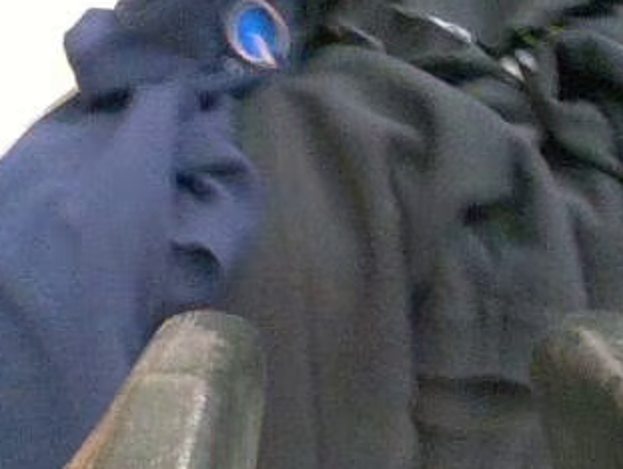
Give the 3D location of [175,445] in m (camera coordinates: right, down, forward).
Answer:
(-0.011, 0.017, 0.065)

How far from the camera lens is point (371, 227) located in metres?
0.32

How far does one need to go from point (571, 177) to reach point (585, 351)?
29.8 cm

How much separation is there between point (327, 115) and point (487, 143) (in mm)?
71

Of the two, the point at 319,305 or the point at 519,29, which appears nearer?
the point at 319,305

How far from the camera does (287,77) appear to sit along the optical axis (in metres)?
0.41

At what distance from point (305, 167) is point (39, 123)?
15.7cm

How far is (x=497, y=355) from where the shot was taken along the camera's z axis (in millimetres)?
326

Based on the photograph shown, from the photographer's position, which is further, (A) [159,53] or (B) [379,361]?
(A) [159,53]

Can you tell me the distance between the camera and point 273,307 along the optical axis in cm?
31.5

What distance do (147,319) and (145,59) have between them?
15.9 centimetres

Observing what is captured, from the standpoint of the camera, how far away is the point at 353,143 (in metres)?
0.34

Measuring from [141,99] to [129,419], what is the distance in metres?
0.33

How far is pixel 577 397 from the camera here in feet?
0.28

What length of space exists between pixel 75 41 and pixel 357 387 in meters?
0.28

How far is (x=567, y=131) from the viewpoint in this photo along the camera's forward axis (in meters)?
0.38

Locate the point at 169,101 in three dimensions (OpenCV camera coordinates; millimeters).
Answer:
(-63, -58, 369)

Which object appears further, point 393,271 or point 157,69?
point 157,69

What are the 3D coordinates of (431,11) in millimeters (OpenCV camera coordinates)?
(68, -126, 470)

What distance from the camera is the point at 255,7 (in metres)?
0.41

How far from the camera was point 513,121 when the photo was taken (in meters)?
0.40
